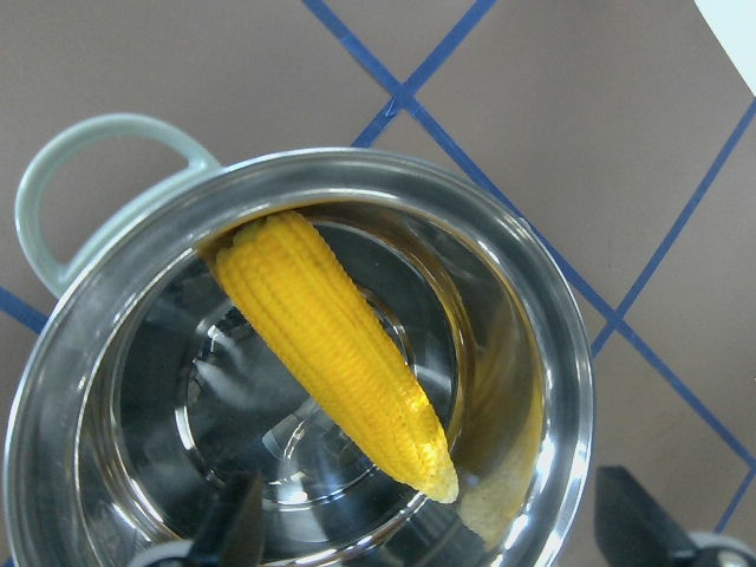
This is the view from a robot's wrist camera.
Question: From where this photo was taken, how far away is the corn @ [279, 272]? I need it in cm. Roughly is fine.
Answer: 24

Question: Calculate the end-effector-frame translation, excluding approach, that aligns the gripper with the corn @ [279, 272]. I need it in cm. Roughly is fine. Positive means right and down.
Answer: [-6, -5]

